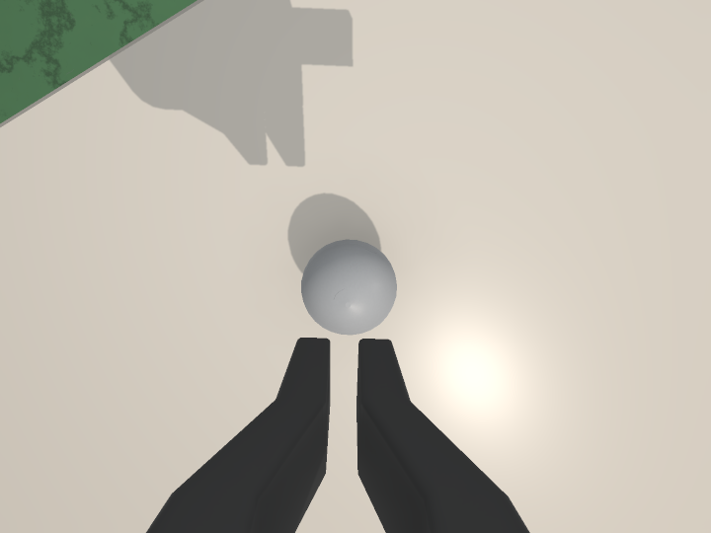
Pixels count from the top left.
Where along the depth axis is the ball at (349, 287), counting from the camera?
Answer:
About 16.0 centimeters
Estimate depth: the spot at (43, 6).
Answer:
About 82.3 centimeters
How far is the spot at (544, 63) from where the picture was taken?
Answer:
About 17.3 centimeters
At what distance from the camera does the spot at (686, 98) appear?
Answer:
About 17.6 centimeters
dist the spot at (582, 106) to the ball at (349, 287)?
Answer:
About 12.2 centimeters
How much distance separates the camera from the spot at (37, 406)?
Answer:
About 22.1 centimeters
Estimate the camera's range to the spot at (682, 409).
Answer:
About 22.0 centimeters
